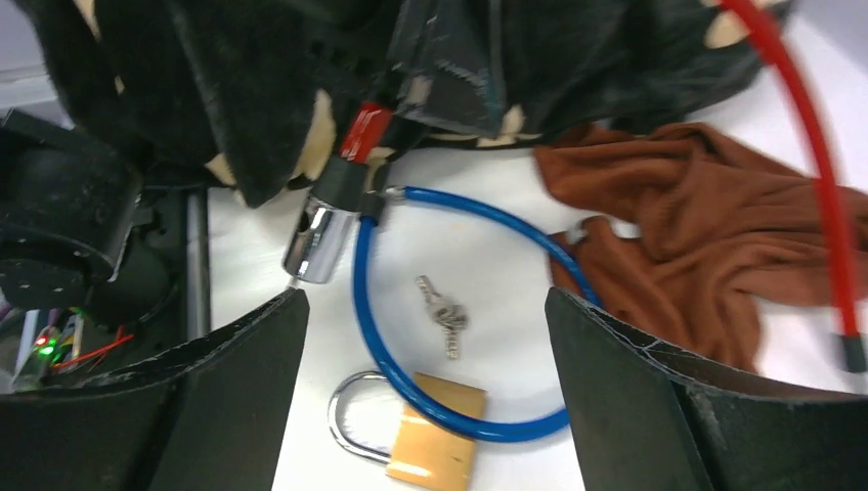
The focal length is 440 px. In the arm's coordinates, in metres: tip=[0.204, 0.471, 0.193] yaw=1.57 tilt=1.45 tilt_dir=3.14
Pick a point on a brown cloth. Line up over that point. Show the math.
Brown cloth: at (719, 205)
Spot straight below the gripper: (423, 403)
Offset right in the picture: about 0.238 m
Offset up in the picture: about 0.154 m
Picture right, in the arm's axes = (cos(yaw), sin(yaw)) = (cos(1.57), sin(1.57)) = (0.001, 1.000)
Picture up, in the arm's axes = (-sin(yaw), cos(yaw)) = (-1.000, 0.001)
Move = offset right * picture right + offset up * picture up = 0.238 * (0.001, 1.000) + 0.154 * (-1.000, 0.001) = (-0.154, 0.238) m
Target = tip + move = (0.204, 0.471) + (-0.154, 0.238) = (0.050, 0.709) m
Length of the move = sqrt((-0.154)^2 + 0.238^2) = 0.283 m
Already lined up (within 0.02 m)? 0.283 >= 0.02, so no
